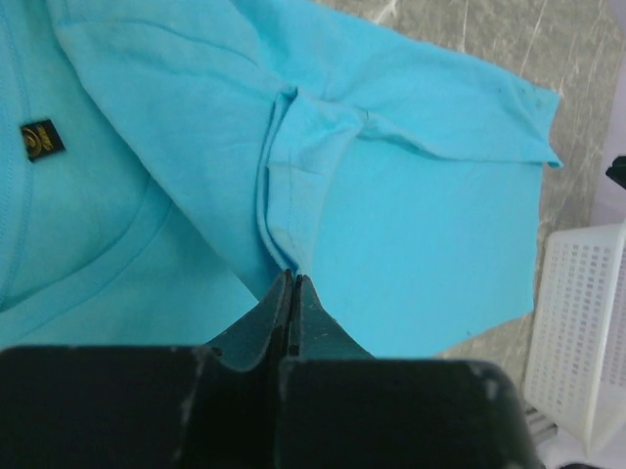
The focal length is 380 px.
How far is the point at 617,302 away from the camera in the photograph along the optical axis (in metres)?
0.695

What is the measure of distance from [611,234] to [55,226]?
2.022ft

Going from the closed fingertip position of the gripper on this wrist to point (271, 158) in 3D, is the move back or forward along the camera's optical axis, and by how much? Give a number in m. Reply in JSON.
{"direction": "forward", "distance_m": 0.085}

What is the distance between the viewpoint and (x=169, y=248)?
0.754 ft

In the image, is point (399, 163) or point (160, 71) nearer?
point (160, 71)

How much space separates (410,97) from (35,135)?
28.8 cm

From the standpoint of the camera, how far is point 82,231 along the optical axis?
19.9cm

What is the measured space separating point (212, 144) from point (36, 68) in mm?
87

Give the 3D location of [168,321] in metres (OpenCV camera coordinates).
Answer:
(-0.088, 0.052, 0.235)

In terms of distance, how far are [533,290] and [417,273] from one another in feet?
1.029

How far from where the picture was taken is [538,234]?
58.1 centimetres

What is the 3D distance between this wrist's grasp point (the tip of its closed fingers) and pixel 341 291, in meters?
0.184

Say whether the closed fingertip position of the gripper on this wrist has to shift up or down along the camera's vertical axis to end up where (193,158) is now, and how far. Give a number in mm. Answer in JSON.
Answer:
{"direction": "up", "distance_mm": 61}

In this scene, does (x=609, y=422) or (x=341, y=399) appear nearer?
(x=341, y=399)

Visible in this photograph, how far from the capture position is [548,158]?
1.686ft

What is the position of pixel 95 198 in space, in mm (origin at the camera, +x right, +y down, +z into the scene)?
(-114, -20, 200)

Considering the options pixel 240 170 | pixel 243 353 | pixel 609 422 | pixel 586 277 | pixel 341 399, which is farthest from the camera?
pixel 609 422

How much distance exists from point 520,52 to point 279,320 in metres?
0.529

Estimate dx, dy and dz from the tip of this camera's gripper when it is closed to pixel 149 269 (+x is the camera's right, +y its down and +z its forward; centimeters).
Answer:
(-9.0, 0.1, 7.5)

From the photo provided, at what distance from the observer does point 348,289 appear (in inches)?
13.12

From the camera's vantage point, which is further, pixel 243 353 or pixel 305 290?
pixel 305 290

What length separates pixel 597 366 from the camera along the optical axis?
509 mm

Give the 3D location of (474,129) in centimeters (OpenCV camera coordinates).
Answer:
(18.1, -11.9, 42.2)

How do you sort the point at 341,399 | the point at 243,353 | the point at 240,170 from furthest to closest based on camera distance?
the point at 240,170, the point at 243,353, the point at 341,399

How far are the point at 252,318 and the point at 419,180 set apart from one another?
1.017ft

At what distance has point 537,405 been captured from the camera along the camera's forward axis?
0.589 metres

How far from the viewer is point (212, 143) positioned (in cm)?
21.8
